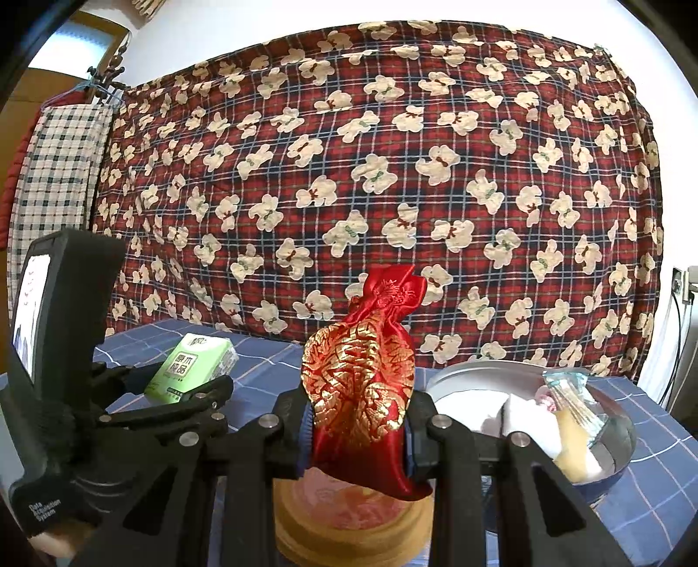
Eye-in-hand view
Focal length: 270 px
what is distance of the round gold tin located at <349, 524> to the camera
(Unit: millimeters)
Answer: Approx. 113 millimeters.
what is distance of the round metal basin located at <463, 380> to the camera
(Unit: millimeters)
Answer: Approx. 343 millimeters.
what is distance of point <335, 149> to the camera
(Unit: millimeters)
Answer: Approx. 424 millimeters.
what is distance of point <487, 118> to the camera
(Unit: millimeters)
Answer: Approx. 353 millimeters.
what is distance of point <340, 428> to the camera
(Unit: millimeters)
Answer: Approx. 86 millimeters.
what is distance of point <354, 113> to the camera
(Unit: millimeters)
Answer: Approx. 423 millimeters.
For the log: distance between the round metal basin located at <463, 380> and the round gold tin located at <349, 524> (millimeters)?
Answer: Approx. 279 millimeters.
